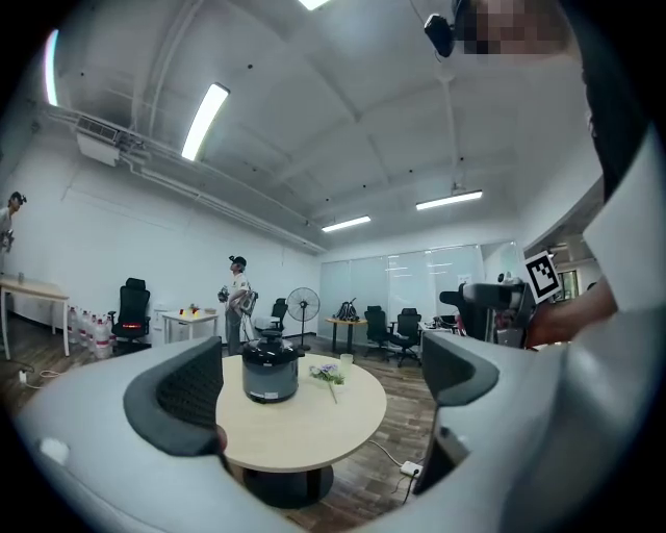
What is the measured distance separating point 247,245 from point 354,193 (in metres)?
2.991

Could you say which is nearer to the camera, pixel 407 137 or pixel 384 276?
pixel 407 137

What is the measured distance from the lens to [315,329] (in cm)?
509.4

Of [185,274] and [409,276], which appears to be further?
[409,276]

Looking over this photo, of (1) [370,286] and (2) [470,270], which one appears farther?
(1) [370,286]

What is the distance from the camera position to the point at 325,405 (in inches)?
21.07

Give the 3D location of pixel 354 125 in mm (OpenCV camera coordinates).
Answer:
(418, -2333, 2094)

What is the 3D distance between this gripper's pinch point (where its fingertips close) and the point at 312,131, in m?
3.212

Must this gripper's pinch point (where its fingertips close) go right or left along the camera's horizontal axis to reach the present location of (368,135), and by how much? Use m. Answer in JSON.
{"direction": "right", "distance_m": 0.698}

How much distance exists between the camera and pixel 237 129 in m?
2.001

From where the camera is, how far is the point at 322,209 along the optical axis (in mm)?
4345

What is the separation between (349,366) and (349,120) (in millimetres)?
3168

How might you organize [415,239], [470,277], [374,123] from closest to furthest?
[374,123]
[470,277]
[415,239]

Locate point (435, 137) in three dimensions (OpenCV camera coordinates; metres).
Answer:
(1.933, -2.312, 2.057)

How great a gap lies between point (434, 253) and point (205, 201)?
5.181m

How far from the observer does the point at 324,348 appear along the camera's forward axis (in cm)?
367.0

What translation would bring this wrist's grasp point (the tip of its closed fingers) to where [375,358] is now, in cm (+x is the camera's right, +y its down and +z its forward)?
(96.4, 194.6, 285.5)

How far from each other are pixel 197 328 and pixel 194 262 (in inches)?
51.34

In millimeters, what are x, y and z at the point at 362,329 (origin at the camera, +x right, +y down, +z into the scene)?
(919, 1794, 4090)

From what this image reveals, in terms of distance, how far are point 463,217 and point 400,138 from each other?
8.252 ft

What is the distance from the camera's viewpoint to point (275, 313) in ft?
12.517

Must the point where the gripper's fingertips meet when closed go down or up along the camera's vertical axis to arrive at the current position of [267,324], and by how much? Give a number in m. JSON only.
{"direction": "down", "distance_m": 1.290}

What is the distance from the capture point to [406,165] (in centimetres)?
281.8

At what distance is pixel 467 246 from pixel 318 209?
13.262ft

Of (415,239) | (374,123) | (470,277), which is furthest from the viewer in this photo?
(415,239)

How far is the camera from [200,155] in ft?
7.634

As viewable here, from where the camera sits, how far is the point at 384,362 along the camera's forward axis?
8.902 feet
